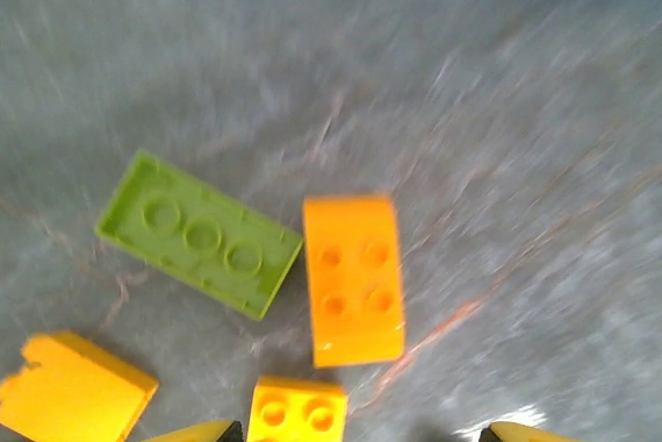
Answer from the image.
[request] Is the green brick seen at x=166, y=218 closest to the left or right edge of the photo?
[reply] left
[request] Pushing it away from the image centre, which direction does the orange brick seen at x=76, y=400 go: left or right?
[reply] left
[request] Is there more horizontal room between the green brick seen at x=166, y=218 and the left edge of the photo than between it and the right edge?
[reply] no
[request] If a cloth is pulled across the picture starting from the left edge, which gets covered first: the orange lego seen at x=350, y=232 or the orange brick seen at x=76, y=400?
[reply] the orange brick
